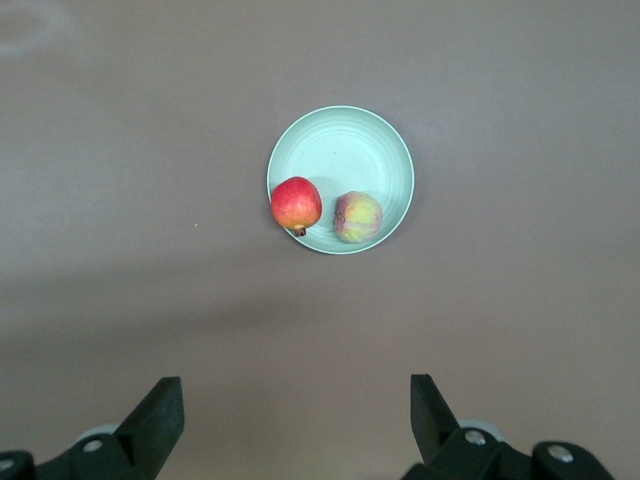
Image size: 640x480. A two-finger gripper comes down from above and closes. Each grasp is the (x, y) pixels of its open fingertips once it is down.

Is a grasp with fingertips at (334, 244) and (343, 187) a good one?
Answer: No

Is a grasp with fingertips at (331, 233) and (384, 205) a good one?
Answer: Yes

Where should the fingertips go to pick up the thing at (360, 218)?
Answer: [[335, 239], [379, 197]]

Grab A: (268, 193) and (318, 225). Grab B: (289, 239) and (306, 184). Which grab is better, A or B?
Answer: A

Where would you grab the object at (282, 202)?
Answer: [[282, 178], [311, 231]]

